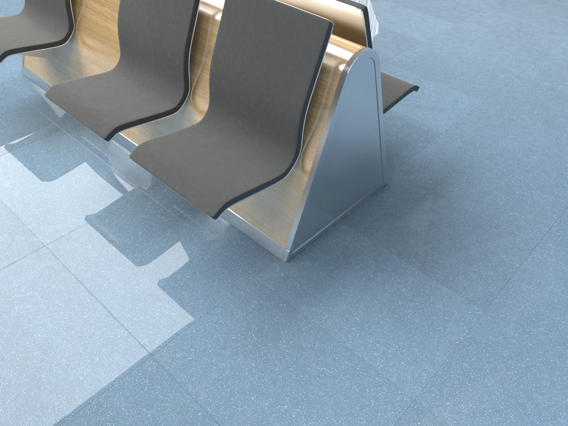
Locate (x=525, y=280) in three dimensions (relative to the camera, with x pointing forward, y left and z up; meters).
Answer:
(2.02, -0.97, -0.27)

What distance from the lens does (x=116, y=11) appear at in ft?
8.00

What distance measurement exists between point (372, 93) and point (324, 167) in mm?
335

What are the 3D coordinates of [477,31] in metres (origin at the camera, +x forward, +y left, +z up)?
(3.89, -1.50, 1.40)

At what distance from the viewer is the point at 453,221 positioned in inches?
89.4

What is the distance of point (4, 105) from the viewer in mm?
2884

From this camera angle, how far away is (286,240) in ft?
6.66

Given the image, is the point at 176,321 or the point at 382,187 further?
the point at 382,187

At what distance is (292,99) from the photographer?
1.78m

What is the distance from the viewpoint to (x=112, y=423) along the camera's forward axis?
5.06ft

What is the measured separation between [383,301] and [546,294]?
0.65 m

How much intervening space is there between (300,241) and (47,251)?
1.04 m

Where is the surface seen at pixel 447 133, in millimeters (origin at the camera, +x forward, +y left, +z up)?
(2811, -916, 447)

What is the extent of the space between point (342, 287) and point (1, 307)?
1274 millimetres

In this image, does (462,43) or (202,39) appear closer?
(202,39)

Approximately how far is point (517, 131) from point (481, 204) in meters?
0.75

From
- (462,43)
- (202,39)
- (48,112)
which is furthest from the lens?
(462,43)

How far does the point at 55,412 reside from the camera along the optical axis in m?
1.56

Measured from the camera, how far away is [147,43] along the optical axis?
2.23 m

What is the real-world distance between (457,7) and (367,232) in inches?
117

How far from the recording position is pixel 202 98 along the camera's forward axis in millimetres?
2179

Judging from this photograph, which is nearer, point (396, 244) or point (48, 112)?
point (396, 244)

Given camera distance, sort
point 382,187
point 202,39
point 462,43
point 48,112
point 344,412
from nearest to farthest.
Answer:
point 344,412 < point 202,39 < point 382,187 < point 48,112 < point 462,43
